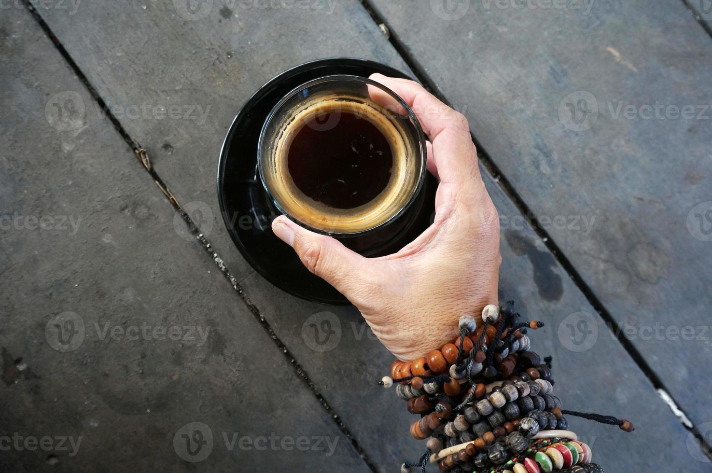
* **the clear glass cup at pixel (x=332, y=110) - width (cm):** 8.6
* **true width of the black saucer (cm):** 12.8
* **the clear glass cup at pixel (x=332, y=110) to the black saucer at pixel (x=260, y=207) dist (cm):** 7.1
